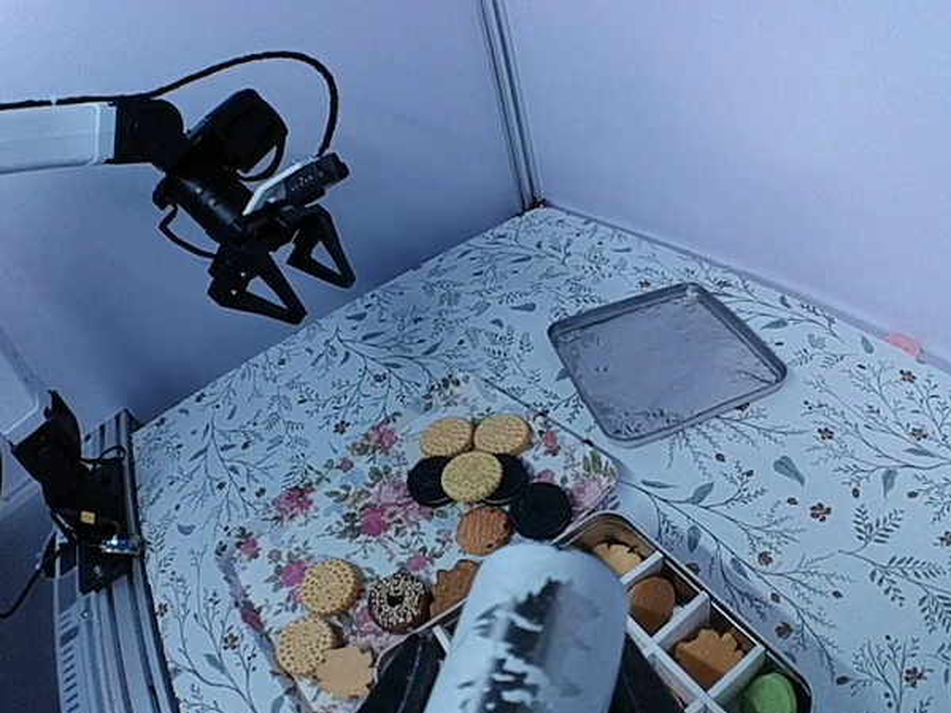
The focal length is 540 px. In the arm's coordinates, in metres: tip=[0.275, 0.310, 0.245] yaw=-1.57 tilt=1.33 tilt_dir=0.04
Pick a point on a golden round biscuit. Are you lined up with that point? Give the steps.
Golden round biscuit: pixel (446, 437)
Where the gripper would land if lowered vertically: (517, 655)
Offset right in the image ~ -0.098 m
Offset up in the image ~ 0.290 m
Image right, in the arm's axes = (cos(yaw), sin(yaw)) = (cos(-1.57), sin(-1.57)) = (0.001, -1.000)
Image up, in the arm's axes = (-sin(yaw), cos(yaw)) = (1.000, 0.001)
Move = offset right * image right + offset up * image up = -0.098 * (0.001, -1.000) + 0.290 * (1.000, 0.001) = (0.290, 0.098) m
Goal = tip + move = (0.275, 0.310) + (0.290, 0.098) = (0.565, 0.408) m
Length of the move = sqrt(0.290**2 + 0.098**2) = 0.306 m
Lined up (within 0.02 m)? 0.306 >= 0.02, so no
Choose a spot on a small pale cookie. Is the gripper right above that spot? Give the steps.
Small pale cookie: pixel (329, 591)
Where the gripper would land if lowered vertically: (517, 655)
Offset right in the image ~ -0.180 m
Offset up in the image ~ 0.145 m
Image right, in the arm's axes = (cos(yaw), sin(yaw)) = (cos(-1.57), sin(-1.57)) = (0.001, -1.000)
Image up, in the arm's axes = (-sin(yaw), cos(yaw)) = (1.000, 0.001)
Move = offset right * image right + offset up * image up = -0.180 * (0.001, -1.000) + 0.145 * (1.000, 0.001) = (0.145, 0.180) m
Goal = tip + move = (0.275, 0.310) + (0.145, 0.180) = (0.420, 0.490) m
Length of the move = sqrt(0.145**2 + 0.180**2) = 0.231 m
Lined up (within 0.02 m)? 0.231 >= 0.02, so no
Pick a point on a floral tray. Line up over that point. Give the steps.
Floral tray: pixel (354, 512)
Where the gripper would land if lowered vertically: (517, 655)
Offset right in the image ~ -0.178 m
Offset up in the image ~ 0.228 m
Image right, in the arm's axes = (cos(yaw), sin(yaw)) = (cos(-1.57), sin(-1.57)) = (0.001, -1.000)
Image up, in the arm's axes = (-sin(yaw), cos(yaw)) = (1.000, 0.001)
Move = offset right * image right + offset up * image up = -0.178 * (0.001, -1.000) + 0.228 * (1.000, 0.001) = (0.228, 0.178) m
Goal = tip + move = (0.275, 0.310) + (0.228, 0.178) = (0.503, 0.488) m
Length of the move = sqrt(0.228**2 + 0.178**2) = 0.289 m
Lined up already (within 0.02 m)? 0.289 >= 0.02, so no
